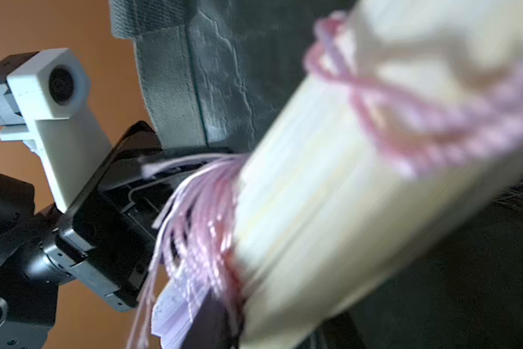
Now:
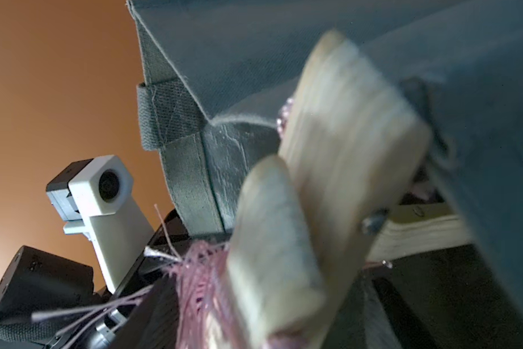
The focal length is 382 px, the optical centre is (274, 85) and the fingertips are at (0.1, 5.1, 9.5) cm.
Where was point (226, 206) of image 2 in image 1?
[211, 115]
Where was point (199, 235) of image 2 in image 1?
[176, 148]
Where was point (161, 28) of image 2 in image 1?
out of view
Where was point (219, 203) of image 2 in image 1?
[204, 111]
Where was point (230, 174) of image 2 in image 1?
[218, 79]
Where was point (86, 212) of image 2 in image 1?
[31, 114]
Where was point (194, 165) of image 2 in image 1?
[176, 64]
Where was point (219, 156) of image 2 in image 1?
[206, 57]
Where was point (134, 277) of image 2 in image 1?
[91, 195]
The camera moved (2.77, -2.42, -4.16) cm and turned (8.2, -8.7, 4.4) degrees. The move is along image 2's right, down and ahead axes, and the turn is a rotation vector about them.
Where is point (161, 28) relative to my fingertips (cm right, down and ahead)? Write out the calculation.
In image 1: out of view, so can't triangulate
Estimated depth: about 19.6 cm
Right of the camera: about -5.8 cm
Down from the camera: about -2.7 cm
From the fingertips = (right, down, depth) - fingertips = (-5.8, -2.7, 19.6) - (0.1, 5.1, 9.5) = (-5.9, -7.8, 10.1) cm
Would closing now pinch that exact spot? no
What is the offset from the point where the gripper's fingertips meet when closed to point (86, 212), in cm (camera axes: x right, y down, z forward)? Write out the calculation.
In image 1: (31, 114)
Lens distortion: small, but non-square pixels can throw off triangulation
Estimated depth: about 26.2 cm
Right of the camera: about -12.9 cm
Down from the camera: about 8.1 cm
From the fingertips = (right, down, depth) - fingertips = (-12.9, 8.1, 26.2) - (0.1, 5.1, 9.5) = (-13.0, 3.0, 16.7) cm
Would closing now pinch that exact spot? no
